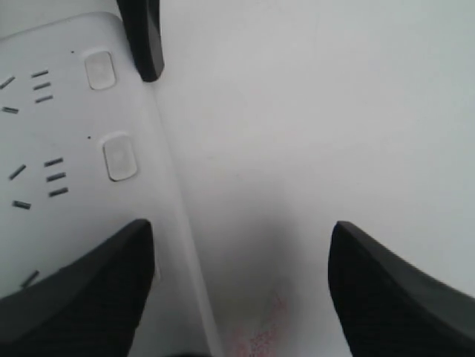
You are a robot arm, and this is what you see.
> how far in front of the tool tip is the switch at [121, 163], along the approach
36 millimetres
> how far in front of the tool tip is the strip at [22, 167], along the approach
36 millimetres
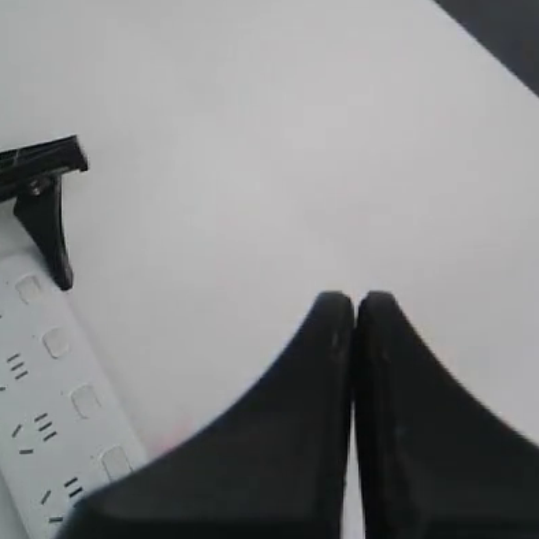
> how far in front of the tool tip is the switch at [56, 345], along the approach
258 millimetres
